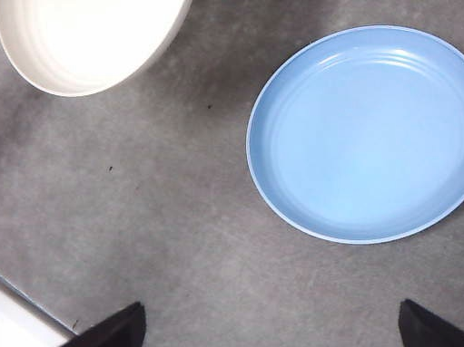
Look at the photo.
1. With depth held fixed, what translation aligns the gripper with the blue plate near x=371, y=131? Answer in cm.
9 to the right, then 1 up
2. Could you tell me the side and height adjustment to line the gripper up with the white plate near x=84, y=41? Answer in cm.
16 to the left, then 9 up
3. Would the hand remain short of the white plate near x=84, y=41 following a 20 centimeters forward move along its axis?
yes
